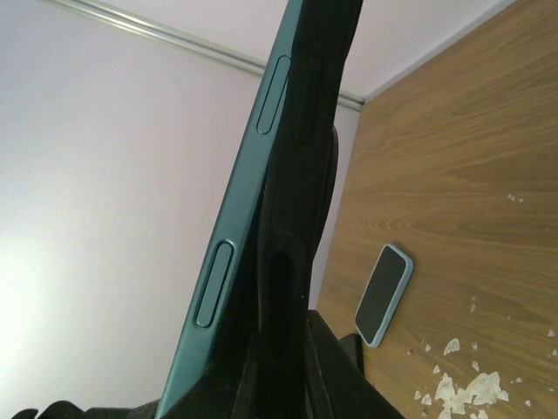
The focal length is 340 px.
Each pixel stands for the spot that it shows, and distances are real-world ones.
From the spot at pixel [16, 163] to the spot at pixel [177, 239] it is 35.6 cm.
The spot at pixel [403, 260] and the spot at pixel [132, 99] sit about 64.7 cm from each other.
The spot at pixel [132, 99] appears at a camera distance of 74.7 cm.
